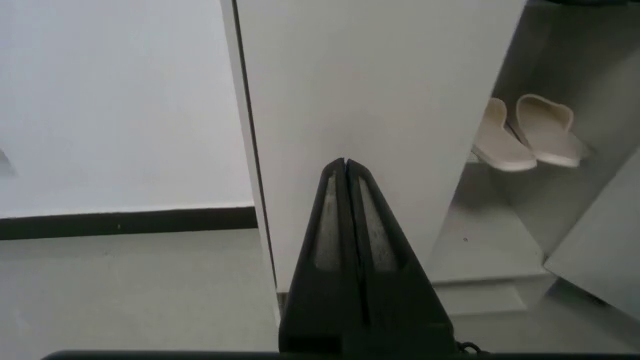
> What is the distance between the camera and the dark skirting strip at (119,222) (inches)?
approximately 31.1 inches
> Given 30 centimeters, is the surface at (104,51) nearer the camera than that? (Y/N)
N
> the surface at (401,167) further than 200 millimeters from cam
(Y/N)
Y
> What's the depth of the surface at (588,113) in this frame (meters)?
approximately 0.498 meters
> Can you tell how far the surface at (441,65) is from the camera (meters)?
approximately 0.307 meters
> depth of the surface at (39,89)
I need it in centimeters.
approximately 58.3 centimeters
